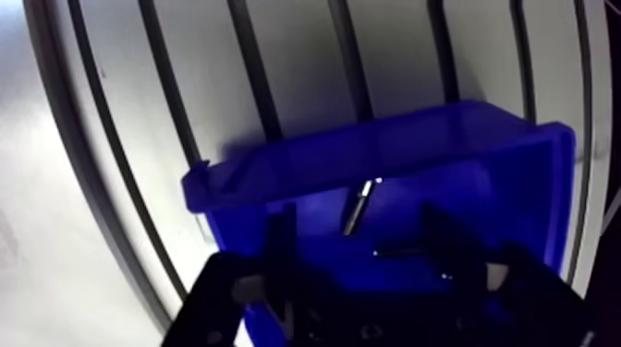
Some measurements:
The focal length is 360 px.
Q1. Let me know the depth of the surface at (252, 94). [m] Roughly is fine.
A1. It's roughly 0.18 m from the lens.

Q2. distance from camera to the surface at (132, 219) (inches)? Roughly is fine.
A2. The depth is 9 in.

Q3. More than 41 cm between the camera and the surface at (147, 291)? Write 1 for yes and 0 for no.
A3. 0

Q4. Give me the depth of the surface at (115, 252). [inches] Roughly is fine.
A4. Close to 9 in.

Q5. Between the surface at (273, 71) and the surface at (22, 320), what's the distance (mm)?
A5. Roughly 363 mm.

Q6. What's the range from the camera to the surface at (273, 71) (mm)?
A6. The camera is 178 mm from the surface at (273, 71).

